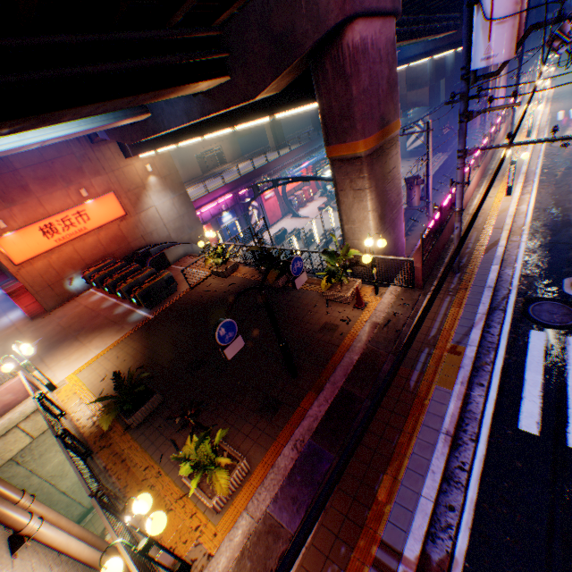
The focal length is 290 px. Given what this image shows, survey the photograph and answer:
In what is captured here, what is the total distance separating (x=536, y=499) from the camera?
507 cm

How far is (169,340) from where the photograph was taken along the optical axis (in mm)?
11461

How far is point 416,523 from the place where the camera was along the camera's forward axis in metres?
5.07

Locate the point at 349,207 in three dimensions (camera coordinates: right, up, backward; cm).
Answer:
(229, 285, -1041)

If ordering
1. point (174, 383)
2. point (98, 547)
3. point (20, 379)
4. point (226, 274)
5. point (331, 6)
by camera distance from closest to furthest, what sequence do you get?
point (98, 547) → point (331, 6) → point (174, 383) → point (20, 379) → point (226, 274)

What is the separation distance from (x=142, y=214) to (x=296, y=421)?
19.1 metres

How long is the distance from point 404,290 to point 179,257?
551 inches

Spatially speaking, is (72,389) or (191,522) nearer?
(191,522)

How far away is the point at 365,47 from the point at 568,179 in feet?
44.9

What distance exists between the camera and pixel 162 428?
26.3 feet

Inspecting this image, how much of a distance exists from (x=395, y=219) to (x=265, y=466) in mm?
9862

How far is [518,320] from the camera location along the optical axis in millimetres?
8242

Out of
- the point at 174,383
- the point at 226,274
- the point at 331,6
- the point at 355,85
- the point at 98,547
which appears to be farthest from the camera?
the point at 226,274

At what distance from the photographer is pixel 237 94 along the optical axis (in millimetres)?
9664

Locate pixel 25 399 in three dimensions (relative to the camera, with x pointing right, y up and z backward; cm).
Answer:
(-971, -425, -1066)

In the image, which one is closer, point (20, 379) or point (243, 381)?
point (243, 381)

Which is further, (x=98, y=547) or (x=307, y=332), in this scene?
(x=307, y=332)

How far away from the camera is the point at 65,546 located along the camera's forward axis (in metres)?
4.30

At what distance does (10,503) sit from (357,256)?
1085 cm

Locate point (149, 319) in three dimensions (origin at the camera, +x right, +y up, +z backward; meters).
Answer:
(-6.30, -1.55, -13.21)

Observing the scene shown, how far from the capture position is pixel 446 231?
38.4 feet

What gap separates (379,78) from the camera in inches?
342

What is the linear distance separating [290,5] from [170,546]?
41.4ft
